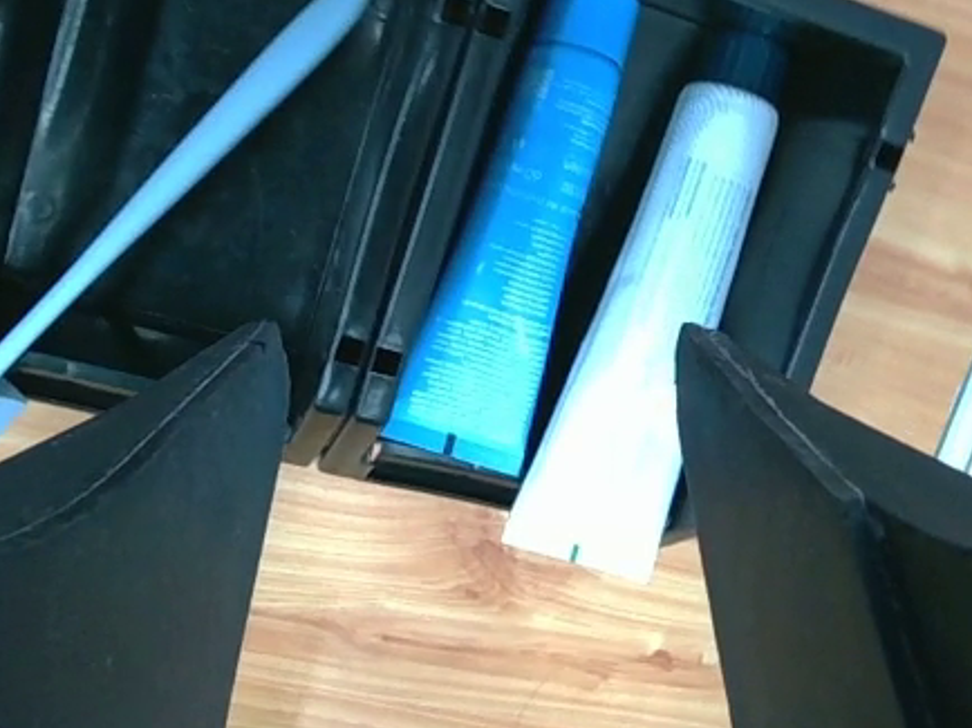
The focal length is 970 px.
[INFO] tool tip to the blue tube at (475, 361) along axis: 7.2 cm
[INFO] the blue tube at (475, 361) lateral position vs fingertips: right by 0.4 cm
